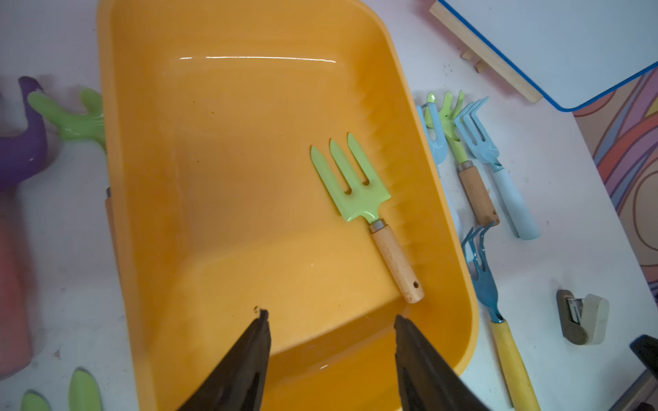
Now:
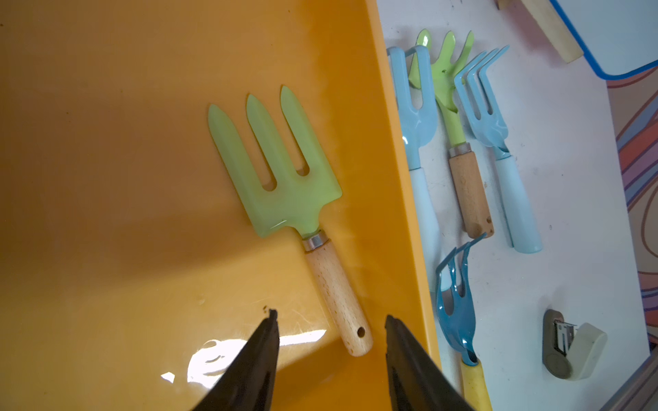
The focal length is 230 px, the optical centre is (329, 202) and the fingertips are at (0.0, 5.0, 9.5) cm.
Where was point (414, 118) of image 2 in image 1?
[432, 146]
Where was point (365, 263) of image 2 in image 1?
[412, 241]
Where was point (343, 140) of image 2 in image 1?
[390, 162]
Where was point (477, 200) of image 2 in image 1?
[484, 199]
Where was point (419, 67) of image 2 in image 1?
[431, 115]
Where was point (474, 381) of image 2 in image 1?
[503, 334]
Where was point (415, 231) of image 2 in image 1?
[448, 215]
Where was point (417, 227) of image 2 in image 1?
[449, 214]
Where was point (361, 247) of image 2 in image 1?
[408, 231]
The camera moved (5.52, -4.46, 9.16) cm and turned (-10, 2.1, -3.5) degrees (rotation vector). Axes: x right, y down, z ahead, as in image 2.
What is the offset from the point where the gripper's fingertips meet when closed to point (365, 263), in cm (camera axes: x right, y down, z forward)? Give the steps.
In image 1: (412, 241)
Lens distortion: small
With the camera's turn undone = (412, 241) rotated by (10, -2.1, 3.5) degrees = (400, 205)
Parallax in y = 205 - 263 = -58 px
Pixels from centre = 205 - 202 = 3 px
Depth = (focal length * move down - pixels from centre * move ahead) / parallax = (230 * (-4.46) - 3 * 9.16) / (-58) = (-1025.8 - 27.48) / (-58) = -1053.28 / (-58) = 18.2 cm
Right of the camera ~ 2.8 cm
Down from the camera ~ 4.6 cm
From the fingertips = (right, down, depth) - fingertips = (2.8, 4.6, 18.2) - (0.0, 5.0, 9.5) = (2.8, -0.4, 8.7) cm
Between the fingers? no
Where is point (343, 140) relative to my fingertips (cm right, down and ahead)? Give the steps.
In image 1: (390, 162)
Lens distortion: small
With the camera's turn undone = (390, 162) rotated by (10, -2.1, 3.5) degrees = (387, 123)
Parallax in x = 387 - 343 = 44 px
Pixels from centre = 387 - 329 = 58 px
Depth = (focal length * move right - pixels from centre * move ahead) / parallax = (230 * 5.52 - 58 * 9.16) / 44 = (1269.6 - 531.28) / 44 = 738.32 / 44 = 16.8 cm
Right of the camera ~ 1.0 cm
Down from the camera ~ -4.2 cm
From the fingertips = (right, down, depth) - fingertips = (1.0, -4.2, 16.8) - (0.0, 5.0, 9.5) = (1.0, -9.2, 7.3) cm
Between the fingers? no
